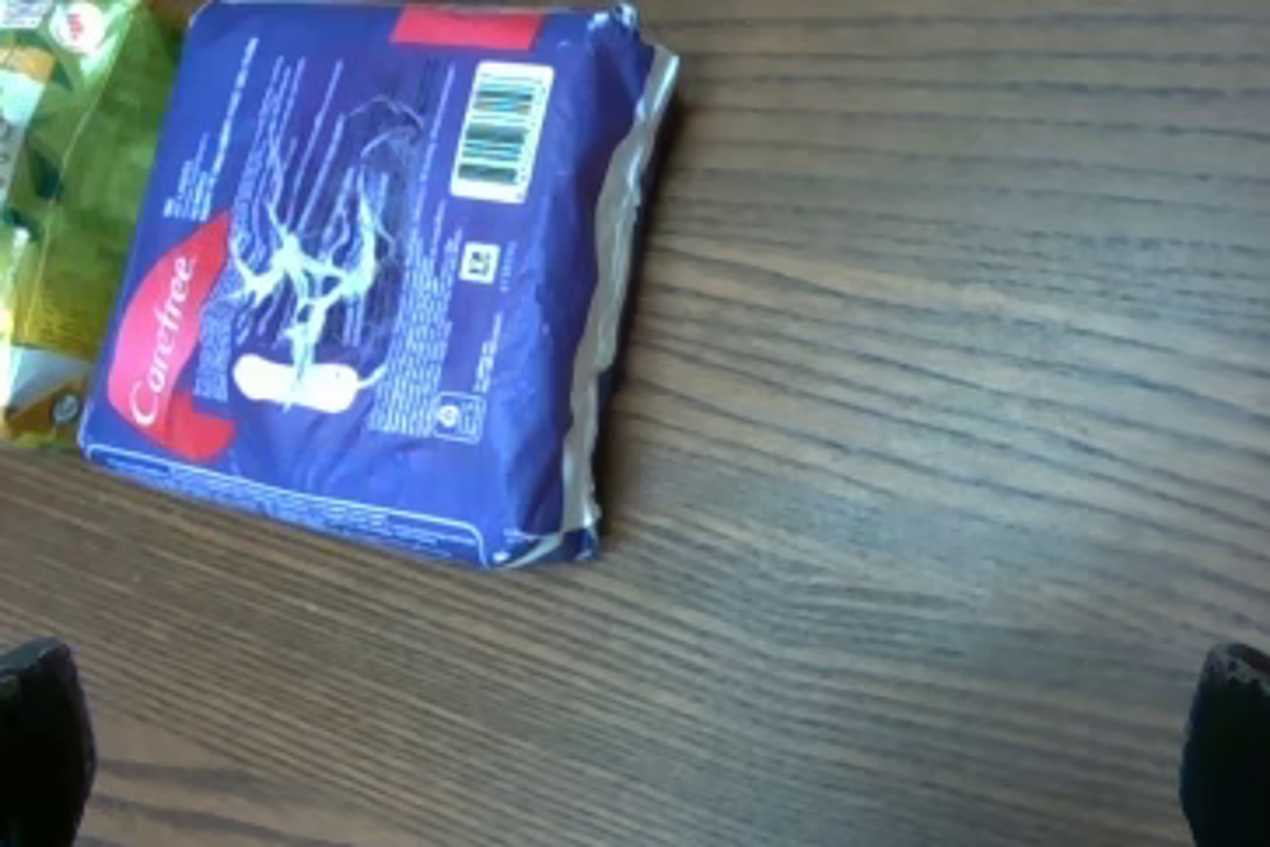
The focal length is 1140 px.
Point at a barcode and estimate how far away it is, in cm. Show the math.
Location: (505, 120)
Edges: (487, 199), (514, 65)
Span in pixels = √((514 - 487)² + (199 - 65)²) = 137 px
Real span ≈ 3.2 cm
Distance = focal length · real span / span in pixels = 1140 · 3.2 / 137 = 26.6 cm
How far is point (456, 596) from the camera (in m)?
0.297
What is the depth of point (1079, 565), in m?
0.252
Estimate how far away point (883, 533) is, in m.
0.267
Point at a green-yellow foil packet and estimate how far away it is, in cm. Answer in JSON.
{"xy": [75, 82], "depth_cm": 31.2}
